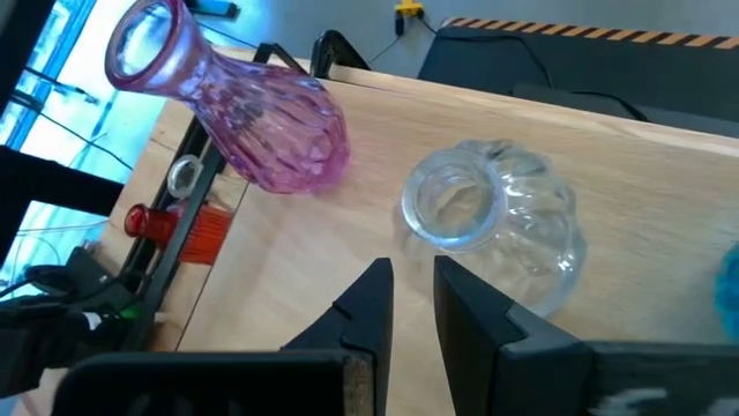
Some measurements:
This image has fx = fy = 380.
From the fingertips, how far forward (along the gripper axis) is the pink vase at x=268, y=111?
About 6.9 cm, forward only.
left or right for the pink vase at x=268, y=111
Confirmed: left.
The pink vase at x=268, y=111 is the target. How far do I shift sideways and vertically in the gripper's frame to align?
Go 5.7 cm left and 3.8 cm up.
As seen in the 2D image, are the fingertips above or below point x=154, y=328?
The fingertips appear above point x=154, y=328 in the 2D image.
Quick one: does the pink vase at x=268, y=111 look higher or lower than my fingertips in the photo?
The pink vase at x=268, y=111 is higher in the photo.
